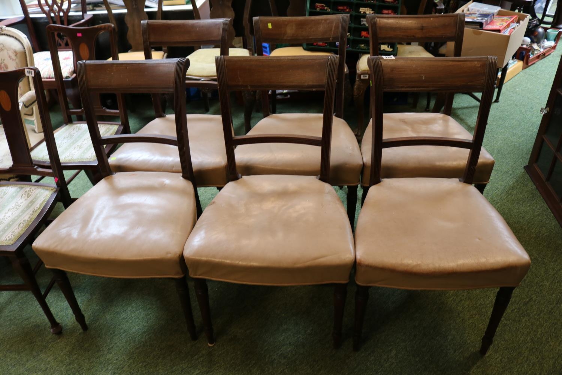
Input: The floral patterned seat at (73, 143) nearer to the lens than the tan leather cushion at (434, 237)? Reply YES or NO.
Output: NO
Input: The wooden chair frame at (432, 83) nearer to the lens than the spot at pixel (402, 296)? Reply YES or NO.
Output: YES
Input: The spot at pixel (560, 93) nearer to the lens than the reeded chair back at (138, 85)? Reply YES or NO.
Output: NO
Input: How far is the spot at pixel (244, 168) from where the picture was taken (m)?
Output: 1.67 m
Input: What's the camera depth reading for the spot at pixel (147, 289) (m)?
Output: 1.75 m
